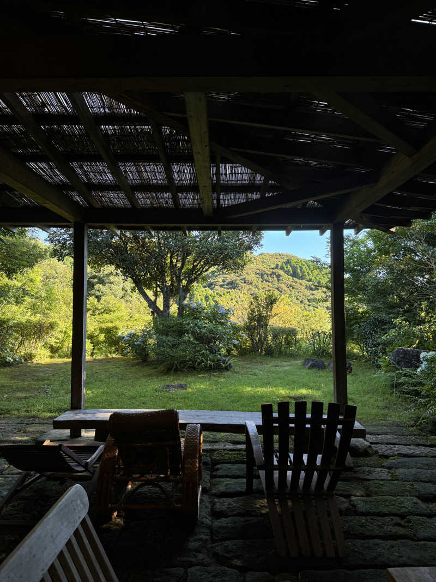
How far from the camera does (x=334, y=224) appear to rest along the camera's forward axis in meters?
4.36

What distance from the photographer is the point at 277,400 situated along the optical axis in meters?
6.59

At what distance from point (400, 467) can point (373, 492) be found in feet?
2.18

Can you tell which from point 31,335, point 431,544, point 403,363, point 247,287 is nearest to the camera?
point 431,544

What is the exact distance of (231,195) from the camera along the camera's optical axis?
4164 millimetres

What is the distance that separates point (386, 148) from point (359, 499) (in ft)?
9.01

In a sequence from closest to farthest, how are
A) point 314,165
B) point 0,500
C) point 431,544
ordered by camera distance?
point 431,544, point 0,500, point 314,165

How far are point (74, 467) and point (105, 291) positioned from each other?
13492 mm

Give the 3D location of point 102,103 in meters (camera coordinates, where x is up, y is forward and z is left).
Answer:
(1.37, 2.68, 0.84)

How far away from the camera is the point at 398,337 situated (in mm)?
7434

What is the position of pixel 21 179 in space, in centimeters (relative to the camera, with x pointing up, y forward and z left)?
(96, 315, 169)

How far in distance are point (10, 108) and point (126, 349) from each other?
8.63 meters

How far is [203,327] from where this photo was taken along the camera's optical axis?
9.52 m

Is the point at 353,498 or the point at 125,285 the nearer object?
the point at 353,498

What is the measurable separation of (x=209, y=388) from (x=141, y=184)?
15.1ft

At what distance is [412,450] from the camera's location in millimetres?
3936

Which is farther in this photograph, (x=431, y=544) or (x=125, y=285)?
(x=125, y=285)

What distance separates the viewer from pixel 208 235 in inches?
424

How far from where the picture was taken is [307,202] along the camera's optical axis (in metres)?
4.25

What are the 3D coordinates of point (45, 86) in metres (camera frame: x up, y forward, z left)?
(0.85, 1.53, 0.72)

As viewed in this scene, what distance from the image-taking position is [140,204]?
4.34m

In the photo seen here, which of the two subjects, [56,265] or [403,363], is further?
[56,265]

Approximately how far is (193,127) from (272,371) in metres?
7.38
